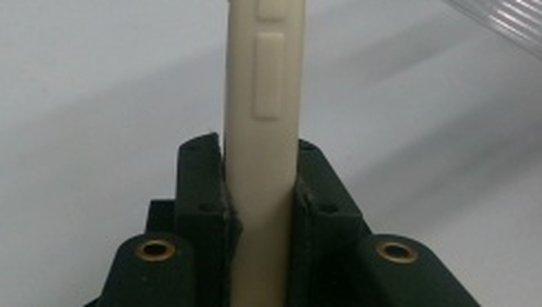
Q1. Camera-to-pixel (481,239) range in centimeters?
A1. I'd say 21.5 centimetres.

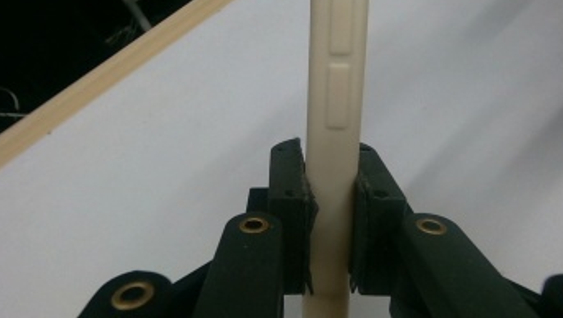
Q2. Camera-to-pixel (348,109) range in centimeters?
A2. I'd say 8.2 centimetres.

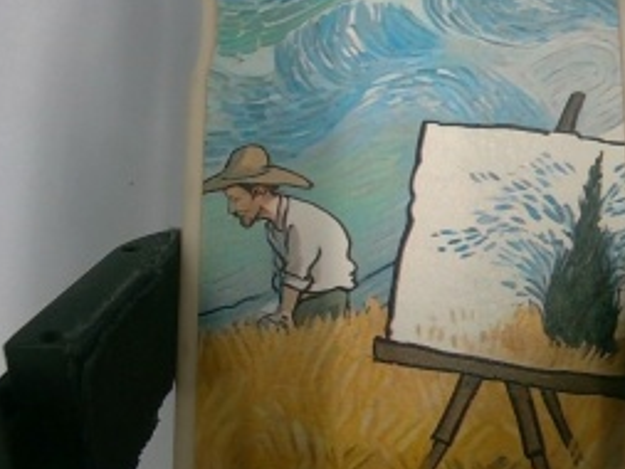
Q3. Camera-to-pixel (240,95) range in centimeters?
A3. I'd say 8.1 centimetres.

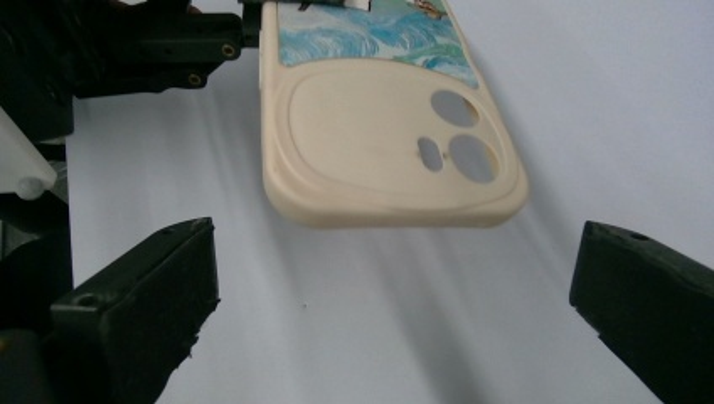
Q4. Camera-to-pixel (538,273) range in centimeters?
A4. I'd say 17.8 centimetres.

